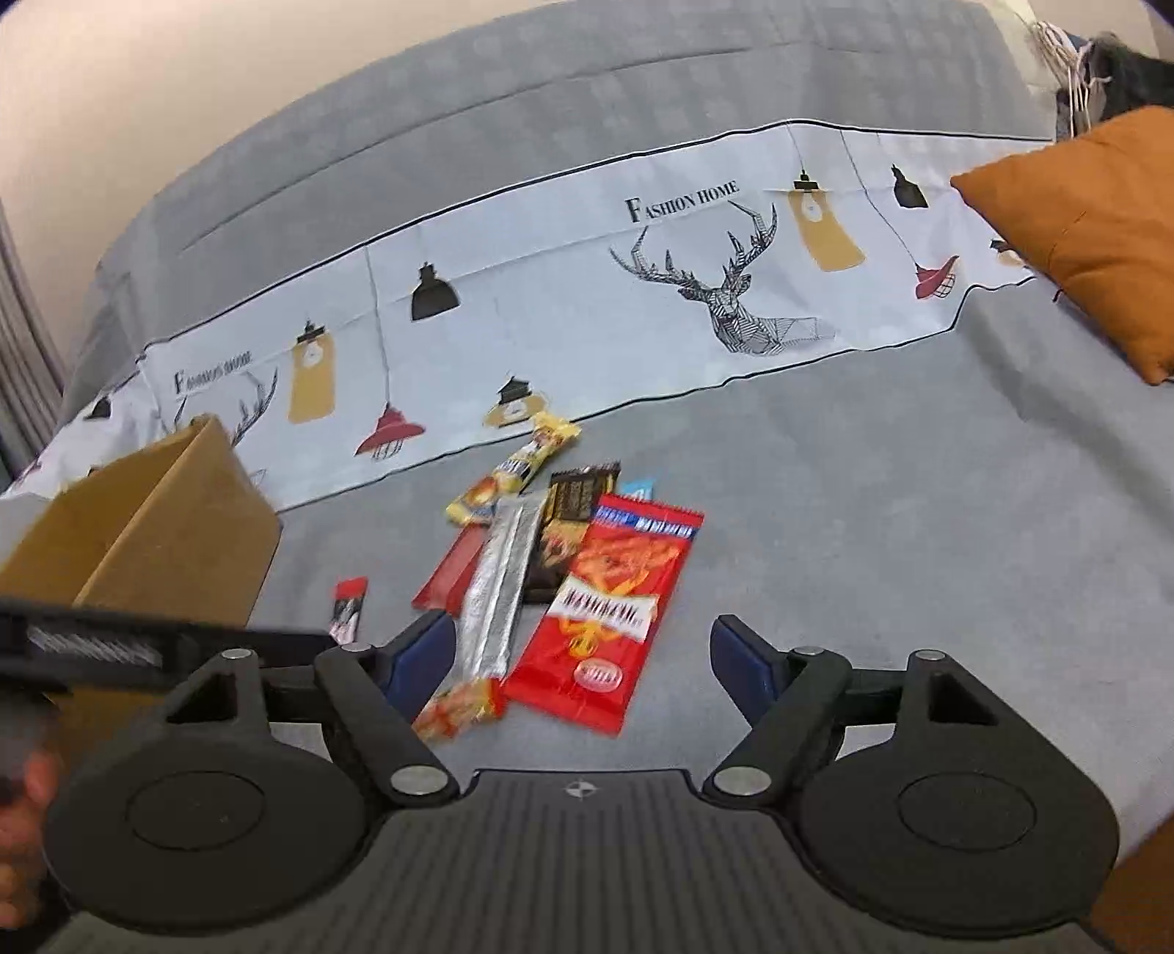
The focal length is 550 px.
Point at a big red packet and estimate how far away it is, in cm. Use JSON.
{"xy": [608, 609], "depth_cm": 27.9}
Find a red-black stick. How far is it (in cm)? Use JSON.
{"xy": [346, 609], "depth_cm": 34.8}
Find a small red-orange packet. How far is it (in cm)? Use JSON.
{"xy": [459, 708], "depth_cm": 25.7}
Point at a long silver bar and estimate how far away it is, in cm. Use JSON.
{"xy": [495, 587], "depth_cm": 31.3}
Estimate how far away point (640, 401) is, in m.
0.461
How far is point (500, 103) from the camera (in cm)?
51.5
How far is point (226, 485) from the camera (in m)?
0.386
